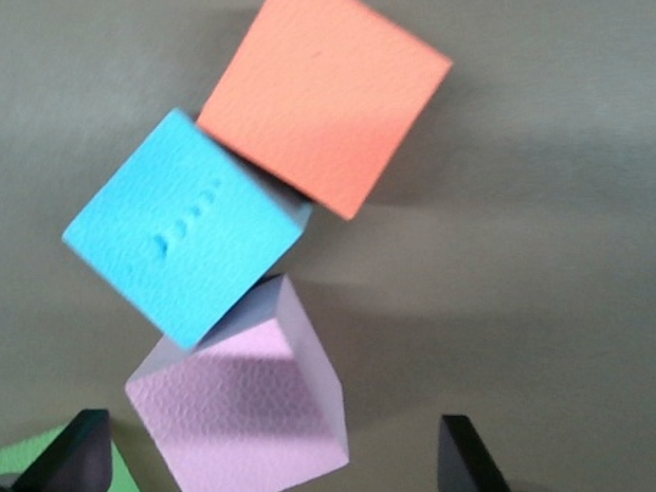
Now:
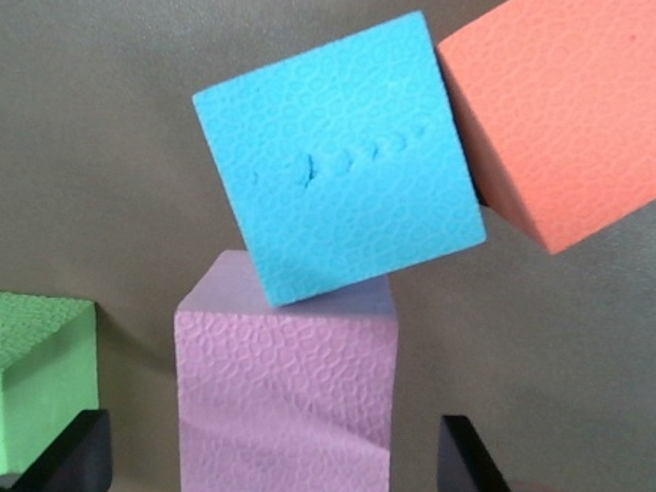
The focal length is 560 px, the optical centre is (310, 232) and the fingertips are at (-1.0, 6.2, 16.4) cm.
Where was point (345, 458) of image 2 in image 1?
[293, 435]
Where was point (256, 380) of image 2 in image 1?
[203, 408]
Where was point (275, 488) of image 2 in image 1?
[258, 481]
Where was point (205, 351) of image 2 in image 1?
[158, 405]
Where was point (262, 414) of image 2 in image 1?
[220, 430]
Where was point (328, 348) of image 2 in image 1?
[239, 361]
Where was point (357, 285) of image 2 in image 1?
[238, 306]
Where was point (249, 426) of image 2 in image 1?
[215, 444]
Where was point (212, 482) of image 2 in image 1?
out of view
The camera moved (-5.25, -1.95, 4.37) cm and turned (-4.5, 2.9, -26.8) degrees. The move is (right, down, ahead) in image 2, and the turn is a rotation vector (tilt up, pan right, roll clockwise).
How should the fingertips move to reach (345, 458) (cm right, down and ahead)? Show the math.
In image 1: (293, 435)
Lens distortion: small
Without the rotation = (293, 435) rotated by (4.5, -2.9, 26.8) degrees = (188, 354)
Parallax in x = 188 - 345 = -157 px
Pixels from centre = 188 - 310 = -122 px
Depth = (focal length · move right - pixels from centre · move ahead) / parallax = (560 · (-5.25) - (-122) · 4.37) / (-157) = (-2940 - (-533.14)) / (-157) = -2406.86 / (-157) = 15.3 cm
Right of the camera = (x - centre x) · depth / focal length = (345 - 310) · 15.3 / 560 = 1.0 cm
Down from the camera = (y - centre y) · depth / focal length = (458 - 232) · 15.3 / 560 = 6.2 cm
Offset = (right, down, depth) - fingertips = (1.0, 6.2, 15.3) - (-1.0, 6.2, 16.4) = (2.0, 0.0, -1.1) cm
Between the fingers? maybe
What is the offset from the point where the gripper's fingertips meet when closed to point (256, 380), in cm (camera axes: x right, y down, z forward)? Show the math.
In image 1: (203, 408)
Lens distortion: small
Without the rotation = (203, 408) rotated by (4.5, -2.9, 26.8) degrees = (118, 292)
Parallax in x = 118 - 256 = -138 px
Pixels from centre = 118 - 310 = -192 px
Depth = (focal length · move right - pixels from centre · move ahead) / parallax = (560 · (-5.25) - (-192) · 4.37) / (-138) = (-2940 - (-839.04)) / (-138) = -2100.96 / (-138) = 15.2 cm
Right of the camera = (x - centre x) · depth / focal length = (256 - 310) · 15.2 / 560 = -1.5 cm
Down from the camera = (y - centre y) · depth / focal length = (380 - 232) · 15.2 / 560 = 4.0 cm
Offset = (right, down, depth) - fingertips = (-1.5, 4.0, 15.2) - (-1.0, 6.2, 16.4) = (-0.5, -2.2, -1.2) cm
Between the fingers? no
